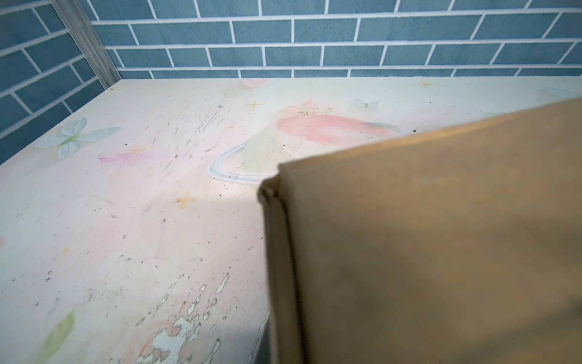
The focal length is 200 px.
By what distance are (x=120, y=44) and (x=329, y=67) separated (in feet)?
1.549

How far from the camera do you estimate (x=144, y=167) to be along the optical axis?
0.896ft

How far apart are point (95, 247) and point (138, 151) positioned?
0.147 metres

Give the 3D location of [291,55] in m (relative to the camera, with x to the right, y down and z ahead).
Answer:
(0.017, -0.292, 0.445)

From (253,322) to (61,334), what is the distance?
14.6 centimetres

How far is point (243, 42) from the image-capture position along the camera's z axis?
43.6 cm

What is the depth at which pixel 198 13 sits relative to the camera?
409 millimetres

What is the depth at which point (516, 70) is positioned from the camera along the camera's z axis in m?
0.425

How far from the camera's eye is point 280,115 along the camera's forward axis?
34.3 centimetres

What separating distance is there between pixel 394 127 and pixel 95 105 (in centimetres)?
54.2

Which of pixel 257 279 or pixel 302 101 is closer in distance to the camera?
pixel 257 279

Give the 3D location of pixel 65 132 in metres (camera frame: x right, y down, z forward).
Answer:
(-0.362, -0.104, 0.340)

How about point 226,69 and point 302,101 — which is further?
point 226,69

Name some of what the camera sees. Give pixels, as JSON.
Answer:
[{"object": "box", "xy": [425, 236]}]

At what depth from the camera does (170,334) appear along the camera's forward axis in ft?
0.494

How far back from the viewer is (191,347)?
145 mm

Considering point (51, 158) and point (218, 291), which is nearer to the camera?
point (218, 291)

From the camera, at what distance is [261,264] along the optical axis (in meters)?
0.180
